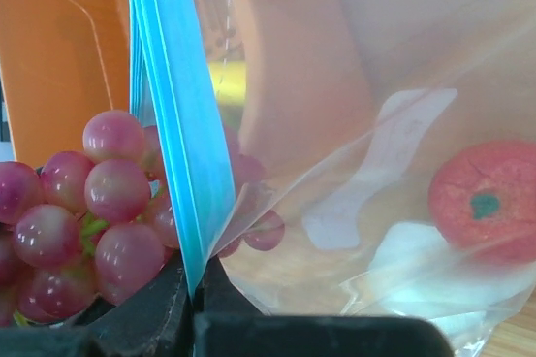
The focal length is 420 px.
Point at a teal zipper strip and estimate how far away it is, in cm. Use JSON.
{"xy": [188, 117], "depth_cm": 10.6}
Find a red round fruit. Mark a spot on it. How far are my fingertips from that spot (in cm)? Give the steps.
Where the fingertips would meet: pixel (197, 254), depth ~ 14.9 cm
Red round fruit: pixel (504, 193), depth ~ 24.2 cm
Ahead = object depth - fingertip depth = 24.2 - 14.9 = 9.3 cm
Right of the fingertips ~ 17.7 cm
Down from the fingertips ~ -2.4 cm
Straight-line distance = sqrt(ahead**2 + right**2 + down**2) = sqrt(9.3**2 + 17.7**2 + (-2.4)**2) = 20.1 cm
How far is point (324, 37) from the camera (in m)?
0.318
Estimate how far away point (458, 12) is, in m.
0.264
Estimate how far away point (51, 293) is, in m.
0.130
